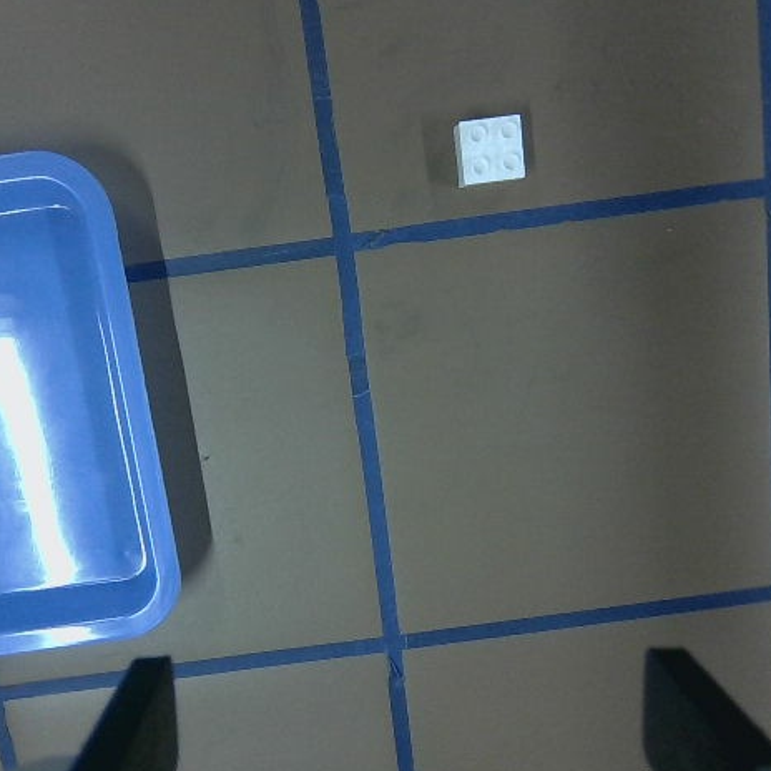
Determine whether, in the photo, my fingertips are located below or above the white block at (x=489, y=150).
below
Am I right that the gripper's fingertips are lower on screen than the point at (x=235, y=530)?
yes
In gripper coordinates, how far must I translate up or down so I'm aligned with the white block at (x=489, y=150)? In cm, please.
up 15.4
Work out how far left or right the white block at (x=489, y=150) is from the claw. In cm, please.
right 6.0
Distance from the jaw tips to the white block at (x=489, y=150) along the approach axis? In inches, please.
10.0
